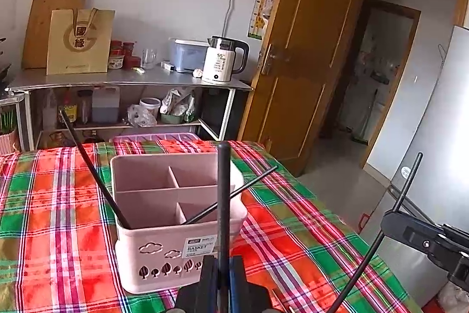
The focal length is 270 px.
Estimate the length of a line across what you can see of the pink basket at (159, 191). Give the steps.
Physical size: about 17.2 cm
Edge pixels: (163, 154), (166, 288)
Size in pixels = sqrt((166 - 163)^2 + (288 - 154)^2) = 134 px
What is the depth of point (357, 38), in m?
2.629
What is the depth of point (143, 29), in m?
1.281
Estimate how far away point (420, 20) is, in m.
1.768
